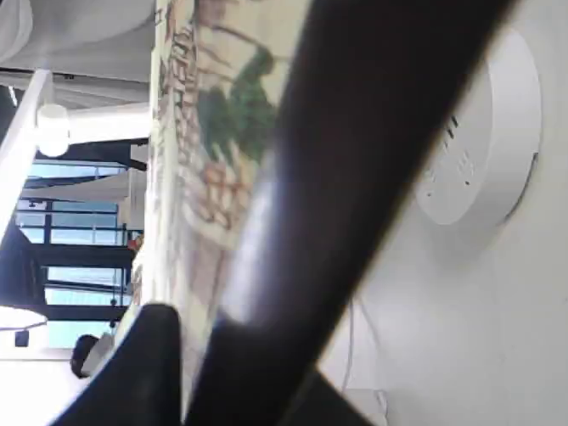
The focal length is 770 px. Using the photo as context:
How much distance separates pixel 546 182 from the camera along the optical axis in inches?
19.20

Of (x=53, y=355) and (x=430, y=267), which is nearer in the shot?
(x=430, y=267)

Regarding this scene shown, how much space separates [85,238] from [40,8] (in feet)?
11.753

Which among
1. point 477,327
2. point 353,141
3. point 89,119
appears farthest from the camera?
point 477,327

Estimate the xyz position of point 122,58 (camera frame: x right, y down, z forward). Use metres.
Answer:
(-0.439, -0.423, 2.066)

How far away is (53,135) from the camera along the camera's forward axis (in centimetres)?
45.8

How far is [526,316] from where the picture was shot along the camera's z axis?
507 millimetres

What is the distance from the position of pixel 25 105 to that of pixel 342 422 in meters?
0.414

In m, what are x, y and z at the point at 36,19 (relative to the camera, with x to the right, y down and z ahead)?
(-0.621, -0.487, 1.878)

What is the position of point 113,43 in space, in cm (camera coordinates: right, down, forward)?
(-45.0, -44.8, 199.8)

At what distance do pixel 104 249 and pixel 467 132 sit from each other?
4.809 metres

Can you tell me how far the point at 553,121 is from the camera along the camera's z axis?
481 mm

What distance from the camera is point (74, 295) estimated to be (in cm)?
489.6

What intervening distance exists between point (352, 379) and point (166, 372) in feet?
2.539

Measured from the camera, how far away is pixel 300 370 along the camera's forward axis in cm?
7.4

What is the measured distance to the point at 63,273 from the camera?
16.435 ft

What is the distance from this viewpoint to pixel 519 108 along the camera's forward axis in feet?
1.620

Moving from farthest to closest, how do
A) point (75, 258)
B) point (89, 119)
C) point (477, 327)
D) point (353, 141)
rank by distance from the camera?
1. point (75, 258)
2. point (477, 327)
3. point (89, 119)
4. point (353, 141)

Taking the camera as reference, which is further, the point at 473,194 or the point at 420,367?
the point at 420,367

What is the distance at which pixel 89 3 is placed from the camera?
1.857 m

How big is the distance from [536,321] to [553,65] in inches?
6.10

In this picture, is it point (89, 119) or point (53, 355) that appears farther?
point (53, 355)

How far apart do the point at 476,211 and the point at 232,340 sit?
0.466m
